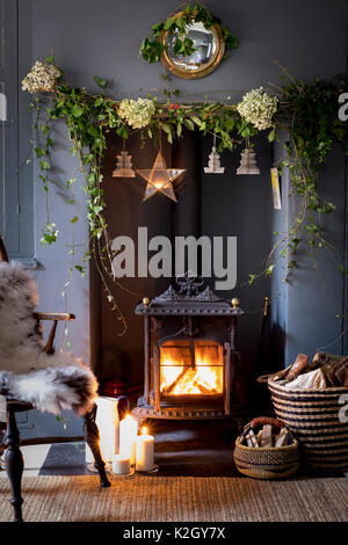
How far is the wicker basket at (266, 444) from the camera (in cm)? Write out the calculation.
Edge pixels: (233, 452), (299, 452)
Real size ≈ 31.8 cm
Size in the image = 299 − 233 = 66 px
Focal length ≈ 650 px
Depth = focal length × real size / size in the image = 650 × 31.8 / 66 = 313.2 cm
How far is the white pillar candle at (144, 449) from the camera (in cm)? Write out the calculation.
Edge pixels: (144, 426), (144, 472)
Real size ≈ 22.7 cm
Size in the image = 472 − 426 = 46 px
Depth = focal length × real size / size in the image = 650 × 22.7 / 46 = 320.8 cm
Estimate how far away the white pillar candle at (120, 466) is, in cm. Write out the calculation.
Edge pixels: (119, 454), (119, 475)
Real size ≈ 10.4 cm
Size in the image = 475 − 454 = 21 px
Depth = focal length × real size / size in the image = 650 × 10.4 / 21 = 321.9 cm
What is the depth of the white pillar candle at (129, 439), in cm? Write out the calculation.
Edge pixels: (133, 416), (131, 464)
Real size ≈ 23.8 cm
Size in the image = √((133 − 131)² + (464 − 416)²) = 48 px
Depth = focal length × real size / size in the image = 650 × 23.8 / 48 = 322.3 cm
